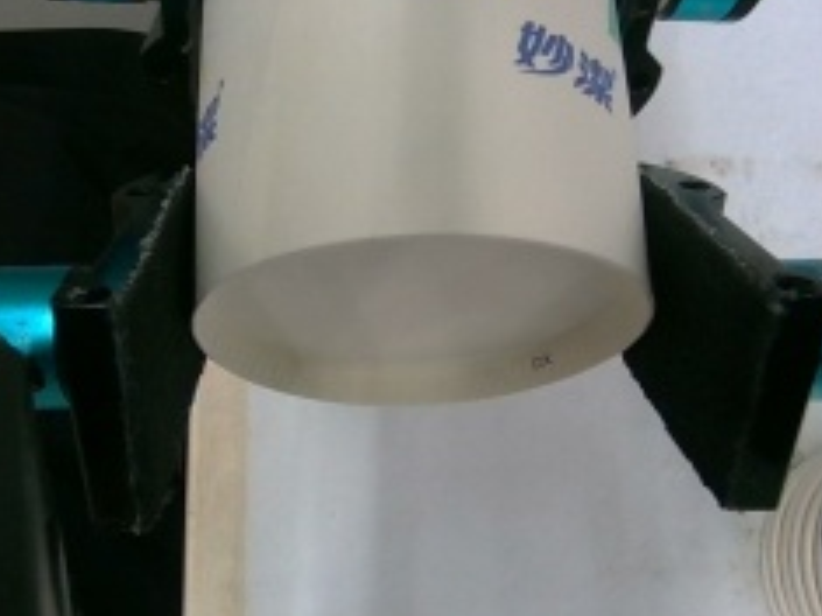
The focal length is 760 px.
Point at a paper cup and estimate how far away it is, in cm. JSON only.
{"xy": [417, 218], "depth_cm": 7.4}
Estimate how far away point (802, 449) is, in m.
0.225
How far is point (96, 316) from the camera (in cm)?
7.4
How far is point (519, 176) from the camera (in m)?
0.077
